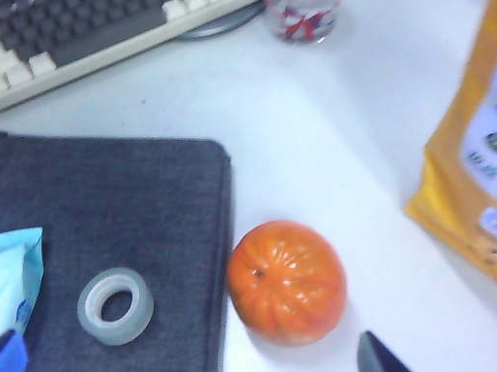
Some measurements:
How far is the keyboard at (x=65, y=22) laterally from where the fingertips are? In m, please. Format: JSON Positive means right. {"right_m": -0.162}
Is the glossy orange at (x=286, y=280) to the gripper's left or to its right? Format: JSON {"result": "right"}
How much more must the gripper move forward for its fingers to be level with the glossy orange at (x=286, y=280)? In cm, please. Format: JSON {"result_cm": 12.9}
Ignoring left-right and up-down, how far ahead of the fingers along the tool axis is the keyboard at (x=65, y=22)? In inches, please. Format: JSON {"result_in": 15.5}
